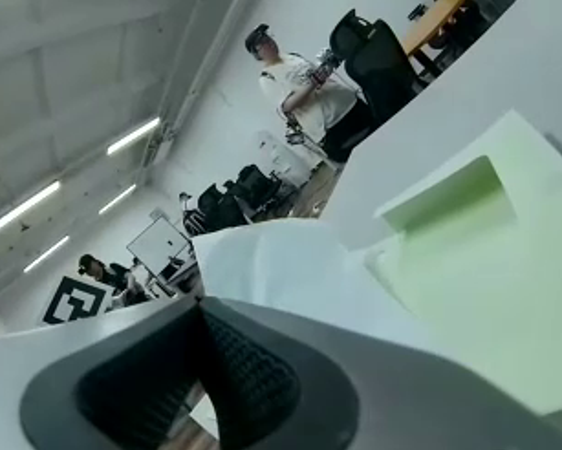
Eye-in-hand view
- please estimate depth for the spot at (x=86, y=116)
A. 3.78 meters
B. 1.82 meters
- A.
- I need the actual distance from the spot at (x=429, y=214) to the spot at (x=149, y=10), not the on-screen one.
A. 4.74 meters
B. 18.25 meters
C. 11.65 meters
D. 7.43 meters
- A.
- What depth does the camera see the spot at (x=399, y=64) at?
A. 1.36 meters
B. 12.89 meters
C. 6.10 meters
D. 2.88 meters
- A.
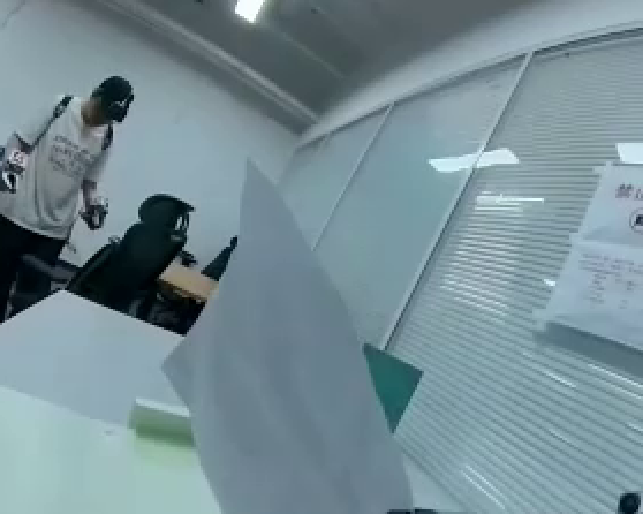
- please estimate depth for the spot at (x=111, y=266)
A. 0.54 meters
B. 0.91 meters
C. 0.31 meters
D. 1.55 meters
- D.
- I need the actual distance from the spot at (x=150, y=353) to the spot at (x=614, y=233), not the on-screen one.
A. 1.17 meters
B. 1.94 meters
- A.
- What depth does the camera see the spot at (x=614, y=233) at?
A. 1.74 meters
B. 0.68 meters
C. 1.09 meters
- B.
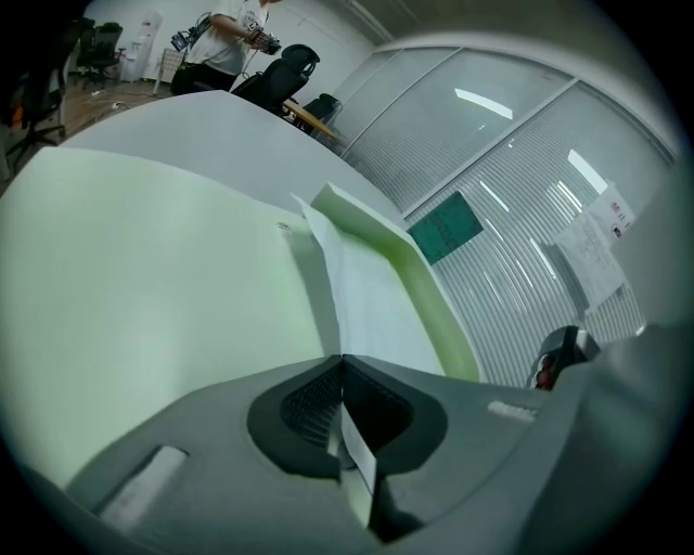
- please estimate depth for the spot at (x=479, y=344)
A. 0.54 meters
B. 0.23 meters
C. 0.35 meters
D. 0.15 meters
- A.
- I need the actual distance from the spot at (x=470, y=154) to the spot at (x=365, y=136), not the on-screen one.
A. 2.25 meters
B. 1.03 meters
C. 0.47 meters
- B.
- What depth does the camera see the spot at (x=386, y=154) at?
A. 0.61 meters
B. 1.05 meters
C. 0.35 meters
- B.
